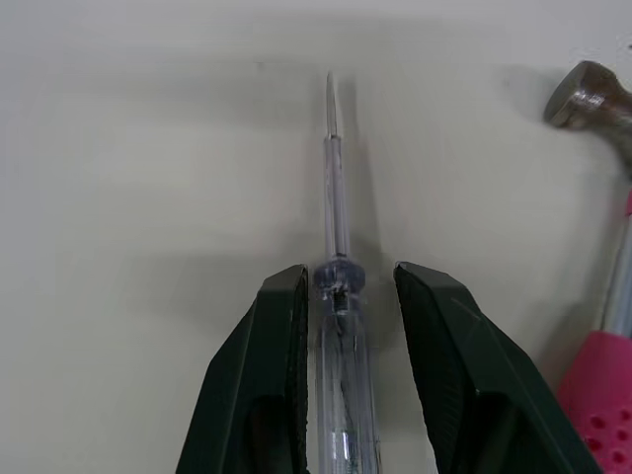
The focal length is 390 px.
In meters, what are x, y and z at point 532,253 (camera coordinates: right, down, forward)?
(0.058, 0.003, 0.105)

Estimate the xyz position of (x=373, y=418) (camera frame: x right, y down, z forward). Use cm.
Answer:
(1.3, 4.3, 9.2)

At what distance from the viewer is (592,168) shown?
113 millimetres

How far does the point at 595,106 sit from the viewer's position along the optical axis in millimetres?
107

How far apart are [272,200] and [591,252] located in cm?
8.9

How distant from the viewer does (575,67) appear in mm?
113

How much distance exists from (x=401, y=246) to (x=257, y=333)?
0.170 feet

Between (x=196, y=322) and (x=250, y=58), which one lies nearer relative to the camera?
(x=196, y=322)

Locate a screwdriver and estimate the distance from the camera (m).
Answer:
(341, 386), 0.092 m

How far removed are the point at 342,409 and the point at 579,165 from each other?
0.318 feet

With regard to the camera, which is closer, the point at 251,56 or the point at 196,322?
the point at 196,322

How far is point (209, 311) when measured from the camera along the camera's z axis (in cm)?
10.1

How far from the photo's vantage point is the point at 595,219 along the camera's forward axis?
108 millimetres

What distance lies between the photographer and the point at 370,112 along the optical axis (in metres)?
0.116

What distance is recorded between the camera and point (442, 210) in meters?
0.109

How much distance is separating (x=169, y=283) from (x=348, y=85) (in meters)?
0.078

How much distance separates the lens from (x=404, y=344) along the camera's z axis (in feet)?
0.326

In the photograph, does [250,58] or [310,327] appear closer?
[310,327]
